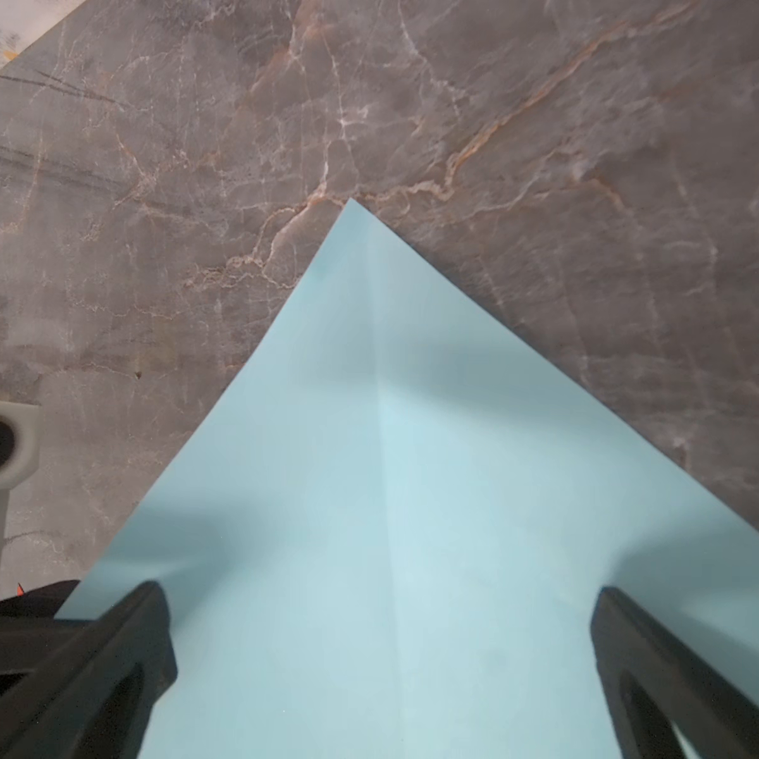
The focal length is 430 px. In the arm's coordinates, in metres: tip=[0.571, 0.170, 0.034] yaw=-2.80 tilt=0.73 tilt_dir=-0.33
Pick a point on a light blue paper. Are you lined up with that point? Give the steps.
Light blue paper: at (386, 528)
Going straight down, the gripper lands at: (424, 573)
Gap right in the image: about -0.012 m
Gap up in the image: about 0.009 m
Image right, in the arm's axes = (cos(yaw), sin(yaw)) = (cos(-2.80), sin(-2.80)) = (-0.942, -0.335)
Image up, in the arm's axes = (-sin(yaw), cos(yaw)) = (0.335, -0.942)
Move = gap right * image right + gap up * image up = -0.012 * (-0.942, -0.335) + 0.009 * (0.335, -0.942) = (0.014, -0.004) m
Goal = tip + move = (0.571, 0.170) + (0.014, -0.004) = (0.585, 0.166) m
Length of the move = sqrt(0.014^2 + (-0.004)^2) = 0.015 m
Lined up (within 0.02 m)? 0.015 < 0.02, so yes
